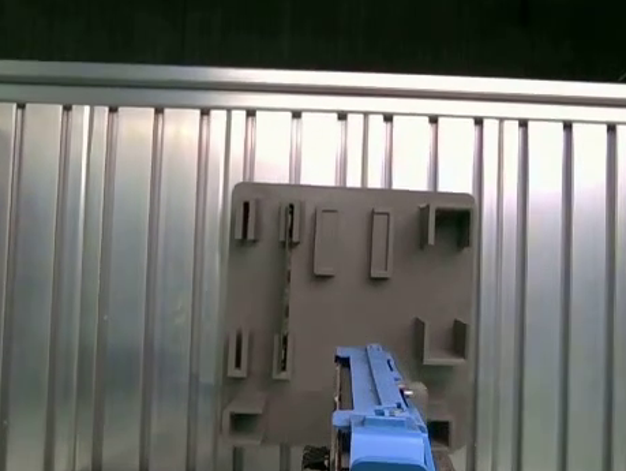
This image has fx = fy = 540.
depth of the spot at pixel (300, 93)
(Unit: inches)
~18.5 in.

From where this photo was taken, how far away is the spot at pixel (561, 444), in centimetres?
~45.2 cm.

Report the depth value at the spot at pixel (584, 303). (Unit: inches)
~18.0 in.

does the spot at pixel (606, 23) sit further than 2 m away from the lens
No.

